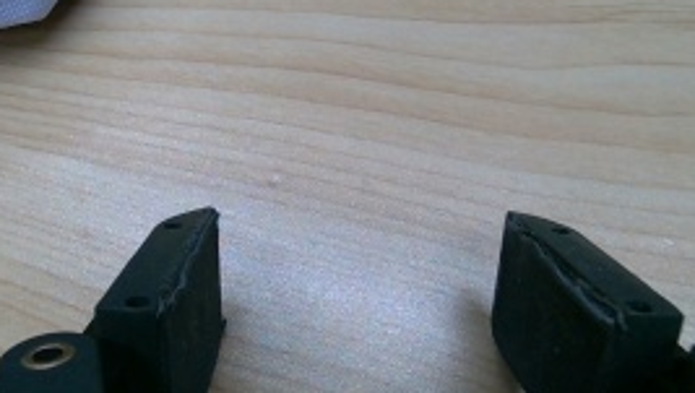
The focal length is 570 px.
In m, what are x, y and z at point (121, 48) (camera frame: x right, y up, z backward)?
(-0.058, 0.038, -0.144)

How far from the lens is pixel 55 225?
115mm

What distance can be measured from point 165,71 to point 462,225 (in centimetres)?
8.1

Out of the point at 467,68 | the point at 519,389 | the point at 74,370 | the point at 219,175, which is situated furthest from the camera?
the point at 467,68

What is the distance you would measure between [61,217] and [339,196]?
5.9 centimetres

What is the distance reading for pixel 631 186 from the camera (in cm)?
12.9

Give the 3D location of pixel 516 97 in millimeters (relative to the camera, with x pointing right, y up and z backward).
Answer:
(41, 24, -142)

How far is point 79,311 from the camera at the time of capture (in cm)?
10.5

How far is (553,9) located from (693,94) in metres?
0.042

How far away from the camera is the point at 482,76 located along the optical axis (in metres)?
0.145

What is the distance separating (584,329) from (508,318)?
23 mm

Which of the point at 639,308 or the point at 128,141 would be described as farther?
the point at 128,141

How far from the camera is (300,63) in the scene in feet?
0.474

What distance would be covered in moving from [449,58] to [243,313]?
84mm

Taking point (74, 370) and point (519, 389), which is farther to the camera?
point (519, 389)

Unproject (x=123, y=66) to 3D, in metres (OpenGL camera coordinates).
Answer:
(-0.056, 0.033, -0.141)

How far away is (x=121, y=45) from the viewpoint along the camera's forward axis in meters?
0.145

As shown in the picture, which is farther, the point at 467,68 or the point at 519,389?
the point at 467,68

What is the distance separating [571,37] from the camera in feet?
0.508

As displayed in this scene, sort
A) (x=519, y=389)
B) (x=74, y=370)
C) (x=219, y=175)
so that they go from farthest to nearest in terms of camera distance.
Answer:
(x=219, y=175) > (x=519, y=389) > (x=74, y=370)

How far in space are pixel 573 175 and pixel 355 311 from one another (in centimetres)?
5.9

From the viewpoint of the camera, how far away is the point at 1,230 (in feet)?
0.371

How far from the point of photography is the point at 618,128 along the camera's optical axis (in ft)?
0.454
